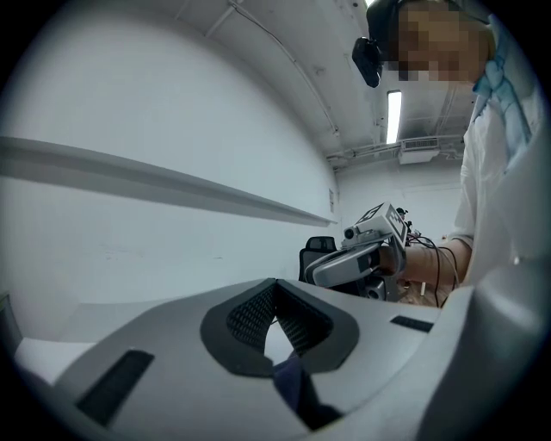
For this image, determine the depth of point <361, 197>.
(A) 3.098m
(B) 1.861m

(A) 3.098m

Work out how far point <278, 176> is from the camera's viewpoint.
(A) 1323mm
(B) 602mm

(A) 1323mm

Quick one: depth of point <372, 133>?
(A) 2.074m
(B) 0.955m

(A) 2.074m

